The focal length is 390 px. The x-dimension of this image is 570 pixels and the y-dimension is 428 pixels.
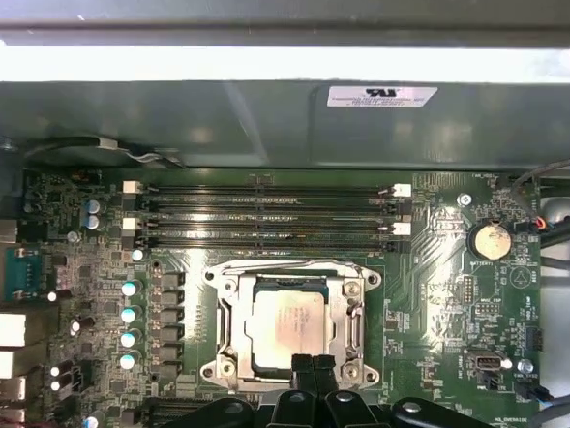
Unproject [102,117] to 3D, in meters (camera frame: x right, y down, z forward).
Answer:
(-0.070, -0.037, 0.148)

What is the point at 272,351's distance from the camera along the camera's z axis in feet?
0.692

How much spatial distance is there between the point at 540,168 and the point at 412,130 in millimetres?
89

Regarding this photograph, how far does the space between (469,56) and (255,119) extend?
81mm

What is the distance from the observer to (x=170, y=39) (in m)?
0.076

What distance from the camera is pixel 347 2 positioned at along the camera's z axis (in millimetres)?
74

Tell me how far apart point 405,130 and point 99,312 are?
7.66 inches

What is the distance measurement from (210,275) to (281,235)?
0.154 feet

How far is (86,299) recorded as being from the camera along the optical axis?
0.736ft

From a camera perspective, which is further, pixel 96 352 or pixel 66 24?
pixel 96 352

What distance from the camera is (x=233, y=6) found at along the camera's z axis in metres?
0.075

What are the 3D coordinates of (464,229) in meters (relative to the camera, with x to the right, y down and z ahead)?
(0.103, 0.009, 0.218)

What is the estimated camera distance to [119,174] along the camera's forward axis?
0.228 metres

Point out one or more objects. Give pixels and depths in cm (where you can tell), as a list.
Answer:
- cpu cover [234, 326]: 21.4 cm
- case wall [271, 123]: 14.3 cm
- coin battery [489, 241]: 21.2 cm
- thin wire lever [283, 265]

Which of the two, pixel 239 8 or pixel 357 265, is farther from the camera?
pixel 357 265

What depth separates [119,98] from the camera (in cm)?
12.7

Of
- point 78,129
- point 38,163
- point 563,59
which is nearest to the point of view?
point 563,59

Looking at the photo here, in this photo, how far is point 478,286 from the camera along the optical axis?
0.216 meters
